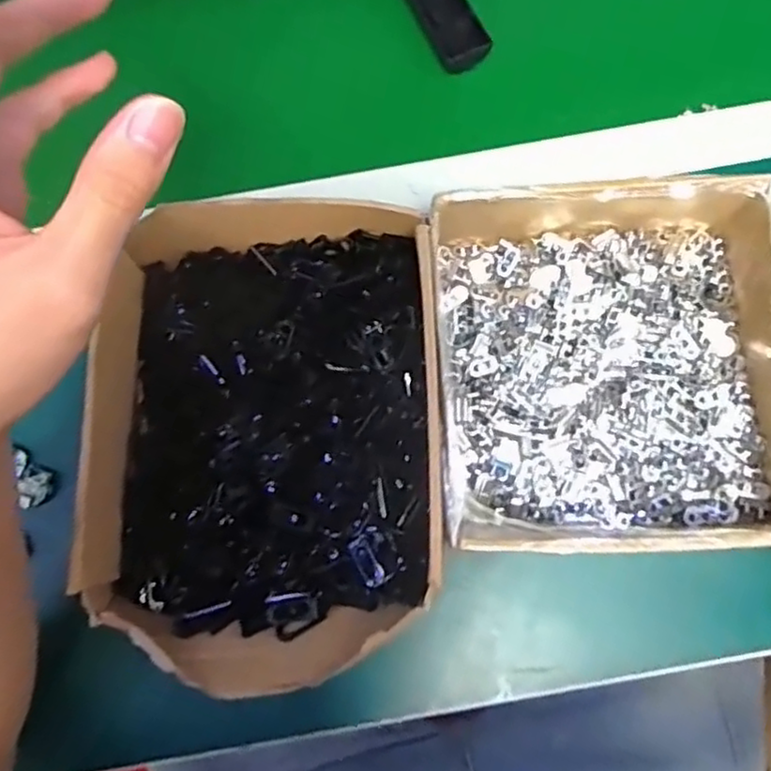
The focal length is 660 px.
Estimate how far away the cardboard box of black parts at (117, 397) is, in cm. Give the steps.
Opposite edges: (253, 199), (253, 699)
Real size ≈ 28.5 cm
Size in pixels = 699 − 199 = 500 px
Depth = focal length × real size ÷ size in pixels = 660 × 28.5 ÷ 500 = 37.6 cm
